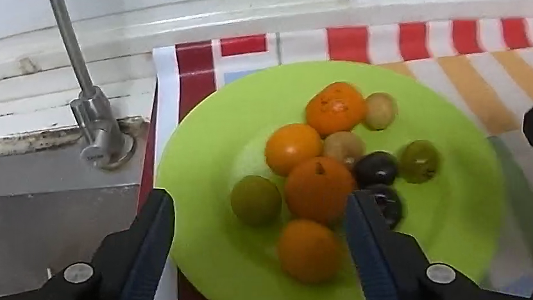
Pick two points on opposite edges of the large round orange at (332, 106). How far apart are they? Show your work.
Real size ≈ 3.3 cm
Edges: (320, 91), (351, 129)
Size in the image = sqrt((351 - 320)^2 + (129 - 91)^2) = 49 px
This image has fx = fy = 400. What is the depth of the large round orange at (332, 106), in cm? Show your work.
Depth = focal length * real size / size in the image = 400 * 3.3 / 49 = 26.9 cm
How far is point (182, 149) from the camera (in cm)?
25.7
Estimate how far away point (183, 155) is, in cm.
25.3
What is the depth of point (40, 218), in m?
0.261
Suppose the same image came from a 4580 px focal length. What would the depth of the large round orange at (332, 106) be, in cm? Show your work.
Depth = focal length * real size / size in the image = 4580 * 3.3 / 49 = 308.4 cm
